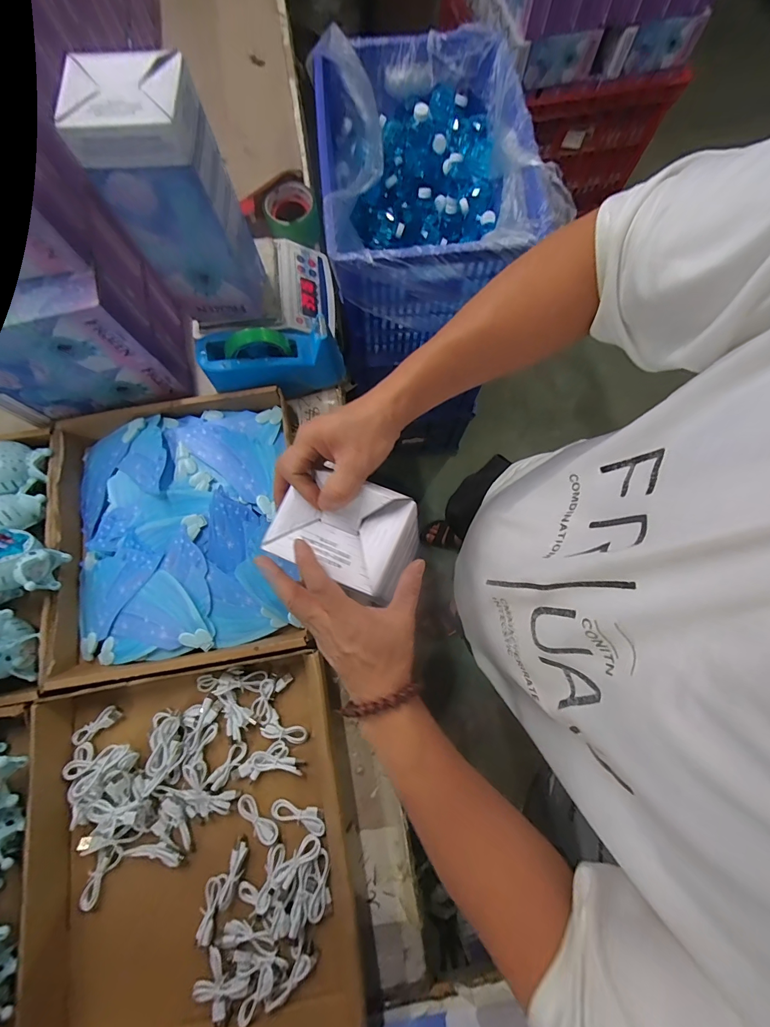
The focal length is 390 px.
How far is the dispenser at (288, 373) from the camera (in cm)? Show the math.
Edges: (198, 365), (344, 362)
Real size: about 22.2 cm
Size in the image = sqrt((344 - 198)^2 + (365 - 362)^2) = 146 px
Depth = focal length * real size / size in the image = 390 * 22.2 / 146 = 59.3 cm
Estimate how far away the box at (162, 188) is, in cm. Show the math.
Edges: (103, 53), (211, 325)
Real size: about 36.1 cm
Size in the image = sqrt((211 - 103)^2 + (325 - 53)^2) = 293 px
Depth = focal length * real size / size in the image = 390 * 36.1 / 293 = 48.1 cm
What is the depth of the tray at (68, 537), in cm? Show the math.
Edges: (171, 400), (171, 672)
Real size: about 38.9 cm
Size in the image = 672 - 400 = 272 px
Depth = focal length * real size / size in the image = 390 * 38.9 / 272 = 55.8 cm
